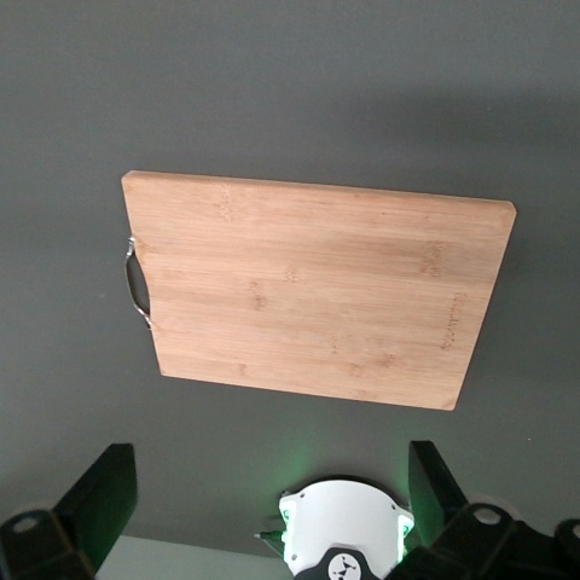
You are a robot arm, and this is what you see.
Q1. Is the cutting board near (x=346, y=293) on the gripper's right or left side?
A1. Right, no doubt.

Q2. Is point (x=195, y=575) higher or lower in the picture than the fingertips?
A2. In the picture, point (x=195, y=575) appears lower than the fingertips.

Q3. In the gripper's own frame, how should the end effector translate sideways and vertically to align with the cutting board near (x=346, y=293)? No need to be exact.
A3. Go 0.05 m right and 0.04 m up.

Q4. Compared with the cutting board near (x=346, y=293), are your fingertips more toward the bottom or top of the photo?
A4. The fingertips are nearer the bottom of the photo than the cutting board near (x=346, y=293).

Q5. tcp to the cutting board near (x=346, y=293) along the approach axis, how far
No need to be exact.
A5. 0.28 m ahead.

